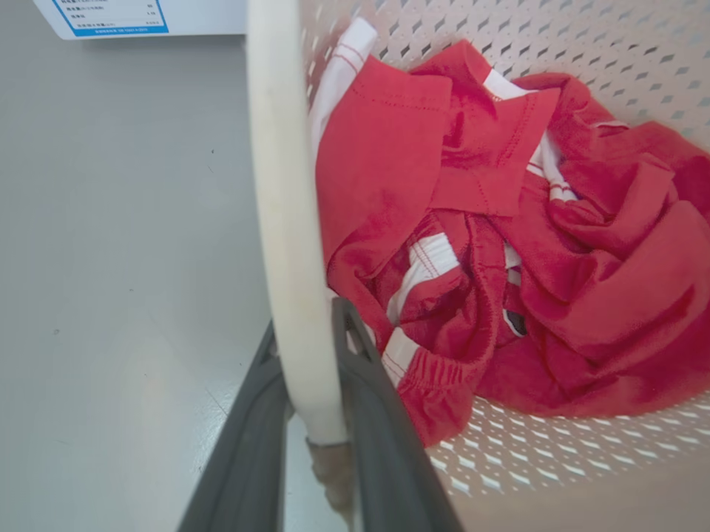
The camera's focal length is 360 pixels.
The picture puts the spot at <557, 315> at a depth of 20.3 centimetres.
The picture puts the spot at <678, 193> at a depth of 23.6 centimetres.
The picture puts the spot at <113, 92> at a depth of 19.5 centimetres.
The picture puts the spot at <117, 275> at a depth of 18.5 centimetres.
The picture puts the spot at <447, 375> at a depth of 17.2 centimetres.
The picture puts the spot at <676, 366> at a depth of 20.0 centimetres.
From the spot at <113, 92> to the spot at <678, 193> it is 33.8 centimetres.
